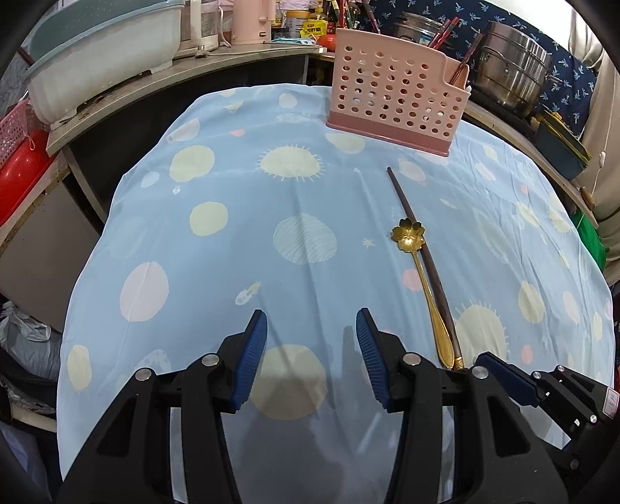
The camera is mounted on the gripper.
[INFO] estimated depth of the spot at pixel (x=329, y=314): 5.8 in
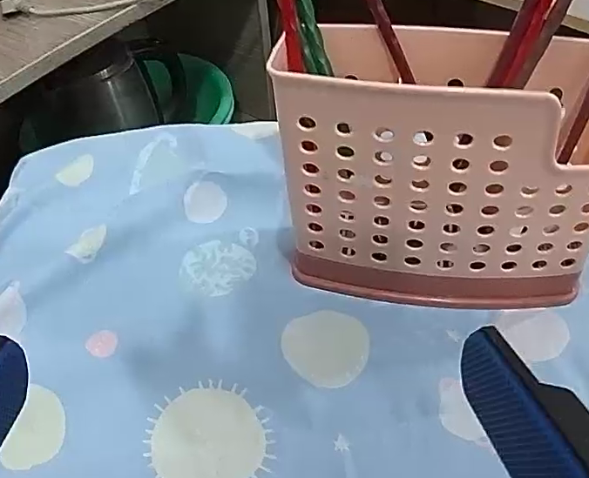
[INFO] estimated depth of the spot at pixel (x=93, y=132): 28.4 in
